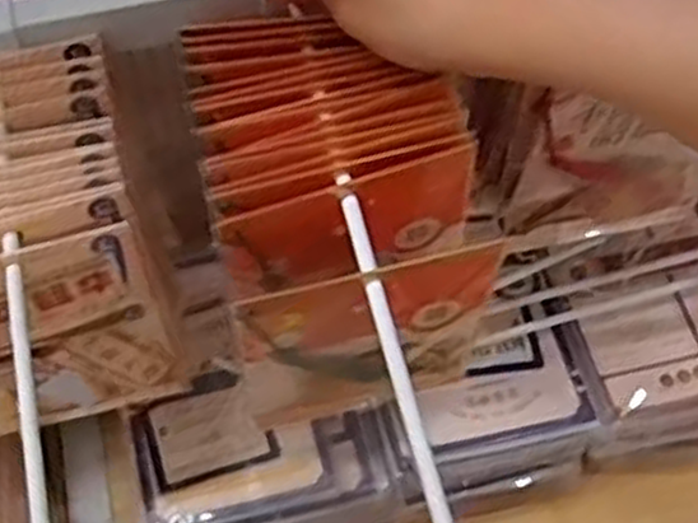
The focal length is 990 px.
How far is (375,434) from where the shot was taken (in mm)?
584

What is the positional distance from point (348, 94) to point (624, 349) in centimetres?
31.2

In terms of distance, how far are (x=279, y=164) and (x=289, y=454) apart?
256 mm

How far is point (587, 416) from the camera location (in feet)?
1.943

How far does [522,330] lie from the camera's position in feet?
1.991

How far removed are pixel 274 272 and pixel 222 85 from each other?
0.077 m

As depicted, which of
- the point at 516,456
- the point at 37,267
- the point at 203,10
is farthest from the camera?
the point at 516,456

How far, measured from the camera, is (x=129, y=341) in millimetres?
416

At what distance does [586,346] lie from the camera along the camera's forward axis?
60.5 centimetres

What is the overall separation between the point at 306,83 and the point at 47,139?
0.102m

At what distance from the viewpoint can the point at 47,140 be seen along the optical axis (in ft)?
1.232

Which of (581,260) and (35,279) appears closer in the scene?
(35,279)

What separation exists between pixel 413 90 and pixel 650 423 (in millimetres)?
322

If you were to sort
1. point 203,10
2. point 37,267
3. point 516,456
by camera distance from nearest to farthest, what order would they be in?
1. point 37,267
2. point 203,10
3. point 516,456

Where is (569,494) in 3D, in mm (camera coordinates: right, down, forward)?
(141, 148, 640)

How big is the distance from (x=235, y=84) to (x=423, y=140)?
3.07 inches

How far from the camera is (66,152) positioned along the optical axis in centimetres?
37.1

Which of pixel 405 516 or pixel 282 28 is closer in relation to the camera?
pixel 282 28

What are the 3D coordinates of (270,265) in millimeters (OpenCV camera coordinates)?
(-31, 1, 389)

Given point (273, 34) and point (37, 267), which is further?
point (273, 34)

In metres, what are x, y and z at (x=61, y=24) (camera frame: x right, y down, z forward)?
(-0.114, -0.094, 0.387)

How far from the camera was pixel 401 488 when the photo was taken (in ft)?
1.934

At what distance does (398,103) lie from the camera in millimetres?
377
